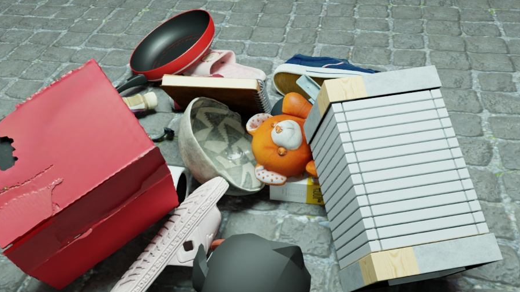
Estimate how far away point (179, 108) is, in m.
1.04
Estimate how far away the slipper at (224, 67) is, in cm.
114.4
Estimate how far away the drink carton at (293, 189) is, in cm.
85.0
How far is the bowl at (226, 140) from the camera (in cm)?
86.1
